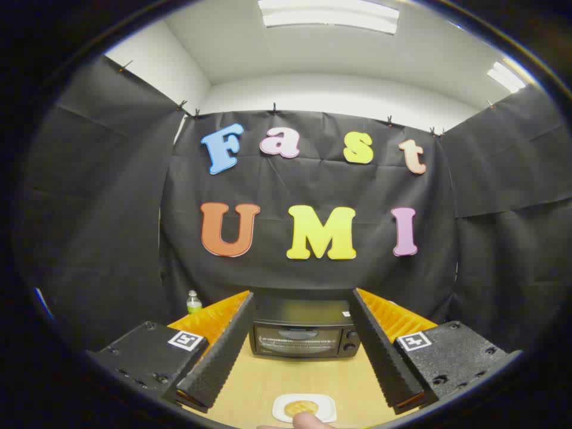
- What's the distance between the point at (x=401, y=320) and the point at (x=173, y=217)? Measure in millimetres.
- ~1092 millimetres
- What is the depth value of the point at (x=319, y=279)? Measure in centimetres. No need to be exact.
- ~88 centimetres
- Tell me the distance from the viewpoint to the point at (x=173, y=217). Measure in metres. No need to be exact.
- ~0.94 metres
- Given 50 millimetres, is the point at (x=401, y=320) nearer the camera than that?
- Nope
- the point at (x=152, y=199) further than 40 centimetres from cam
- Yep
